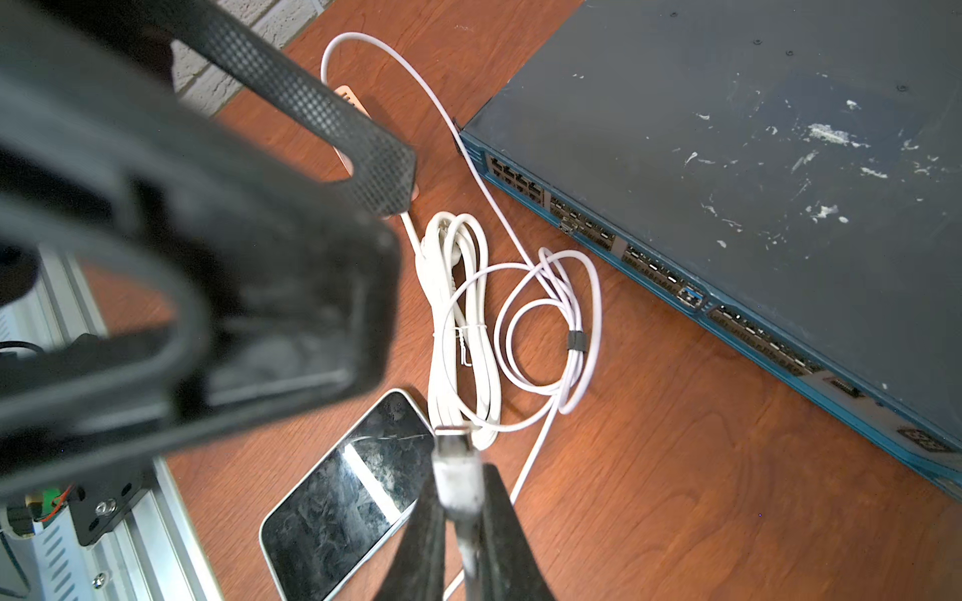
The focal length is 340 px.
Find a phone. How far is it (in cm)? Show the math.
Position in the image: (348, 506)
Edge pixels: (314, 466), (388, 538)
Apparent span = √((388 − 314)² + (538 − 466)²) = 103 px
True span ≈ 7.8 cm
Distance = focal length × true span ÷ apparent span = 340 × 7.8 ÷ 103 = 25.7 cm
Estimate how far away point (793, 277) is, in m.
0.204
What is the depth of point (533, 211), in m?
0.306
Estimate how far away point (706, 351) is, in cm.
24.1
